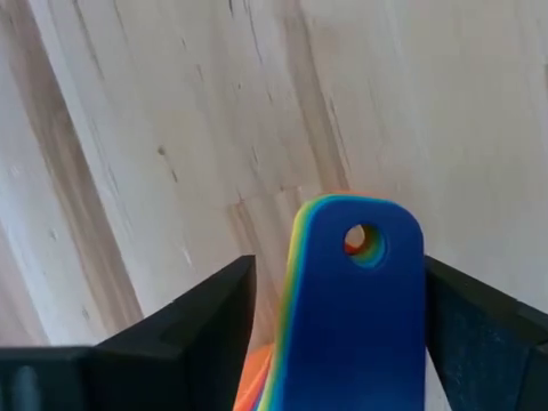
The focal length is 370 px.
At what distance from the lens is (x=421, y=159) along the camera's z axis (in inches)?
5.64

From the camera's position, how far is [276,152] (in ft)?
0.486

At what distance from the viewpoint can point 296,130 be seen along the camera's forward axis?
0.480 feet

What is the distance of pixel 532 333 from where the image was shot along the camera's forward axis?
0.191 ft

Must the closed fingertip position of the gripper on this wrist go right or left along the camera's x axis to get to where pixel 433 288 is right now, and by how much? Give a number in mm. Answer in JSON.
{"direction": "right", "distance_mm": 20}

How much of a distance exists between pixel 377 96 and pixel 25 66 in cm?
13.8

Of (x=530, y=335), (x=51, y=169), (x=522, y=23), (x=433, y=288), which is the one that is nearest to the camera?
(x=530, y=335)

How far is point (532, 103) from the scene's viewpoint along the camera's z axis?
13.6 cm

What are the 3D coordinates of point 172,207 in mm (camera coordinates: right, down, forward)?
(-41, 1, 155)

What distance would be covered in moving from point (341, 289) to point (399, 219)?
0.022m

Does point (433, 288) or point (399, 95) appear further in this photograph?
point (399, 95)

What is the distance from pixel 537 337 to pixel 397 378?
0.039 metres

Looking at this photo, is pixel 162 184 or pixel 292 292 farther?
pixel 162 184

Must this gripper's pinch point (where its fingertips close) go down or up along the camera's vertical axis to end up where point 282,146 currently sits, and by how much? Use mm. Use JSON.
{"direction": "up", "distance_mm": 43}

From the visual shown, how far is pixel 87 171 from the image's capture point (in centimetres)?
15.6

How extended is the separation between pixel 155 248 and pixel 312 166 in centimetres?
7.3

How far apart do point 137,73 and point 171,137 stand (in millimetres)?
27

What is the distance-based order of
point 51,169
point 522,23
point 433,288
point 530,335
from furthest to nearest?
1. point 51,169
2. point 522,23
3. point 433,288
4. point 530,335

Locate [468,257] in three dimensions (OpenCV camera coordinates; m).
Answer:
(0.081, 0.022, 0.147)

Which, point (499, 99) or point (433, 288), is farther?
point (499, 99)

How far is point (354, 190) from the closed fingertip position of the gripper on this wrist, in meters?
0.049

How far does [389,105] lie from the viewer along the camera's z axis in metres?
0.142

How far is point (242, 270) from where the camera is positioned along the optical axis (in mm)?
94

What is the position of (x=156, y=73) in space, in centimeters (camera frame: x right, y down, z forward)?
(-4.5, -5.1, 14.8)

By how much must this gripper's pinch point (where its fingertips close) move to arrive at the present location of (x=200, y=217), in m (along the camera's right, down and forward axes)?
(-0.049, -0.015, 0.047)

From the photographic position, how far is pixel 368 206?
0.090 meters
